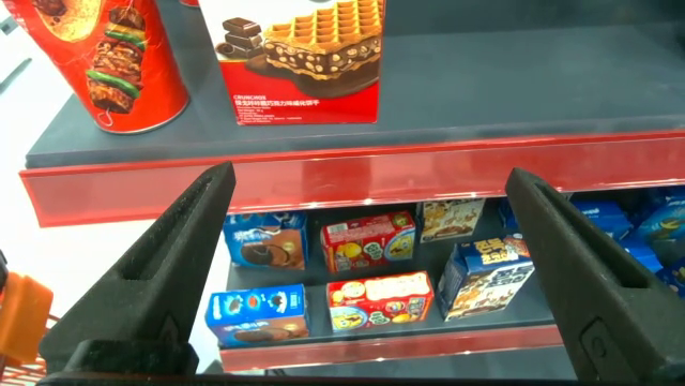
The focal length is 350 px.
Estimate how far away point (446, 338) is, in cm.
51.3
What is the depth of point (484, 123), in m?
0.224
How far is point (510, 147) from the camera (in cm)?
21.8
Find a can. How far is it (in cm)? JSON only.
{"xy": [101, 36], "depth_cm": 18.6}
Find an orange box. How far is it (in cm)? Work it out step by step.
Pixel: (371, 301)
Edge pixels: (329, 307), (432, 294)
Size in pixels = sqrt((432 - 329)^2 + (307 - 294)^2) = 104 px
Real size ≈ 13.8 cm
Depth = focal length * real size / size in pixels = 350 * 13.8 / 104 = 46.4 cm
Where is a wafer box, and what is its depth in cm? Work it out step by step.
Pixel: (298, 47)
Edge pixels: (219, 62), (379, 62)
Size in pixels = 379 - 219 = 160 px
Real size ≈ 8.9 cm
Depth = focal length * real size / size in pixels = 350 * 8.9 / 160 = 19.5 cm
